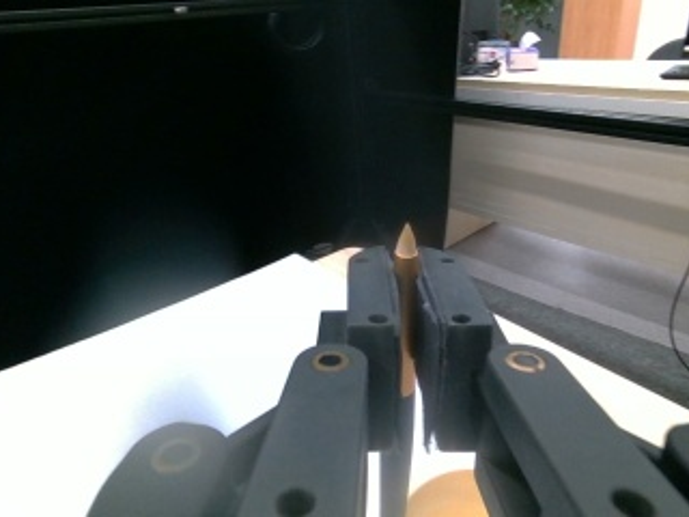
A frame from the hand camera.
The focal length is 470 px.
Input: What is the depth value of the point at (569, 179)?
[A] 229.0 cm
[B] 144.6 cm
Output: B
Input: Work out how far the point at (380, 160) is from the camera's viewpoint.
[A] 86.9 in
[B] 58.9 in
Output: B
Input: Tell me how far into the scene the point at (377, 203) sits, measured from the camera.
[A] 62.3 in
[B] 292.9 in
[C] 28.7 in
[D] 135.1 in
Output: A
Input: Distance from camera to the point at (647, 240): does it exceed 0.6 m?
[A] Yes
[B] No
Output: A
